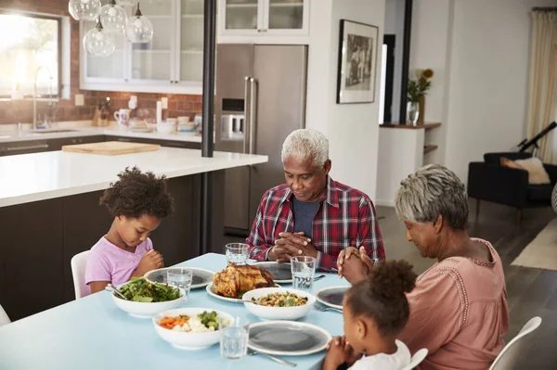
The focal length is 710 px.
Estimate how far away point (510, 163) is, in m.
8.430
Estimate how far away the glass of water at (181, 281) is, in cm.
233.0
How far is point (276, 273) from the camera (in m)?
2.734
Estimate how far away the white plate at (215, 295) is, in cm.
236.5
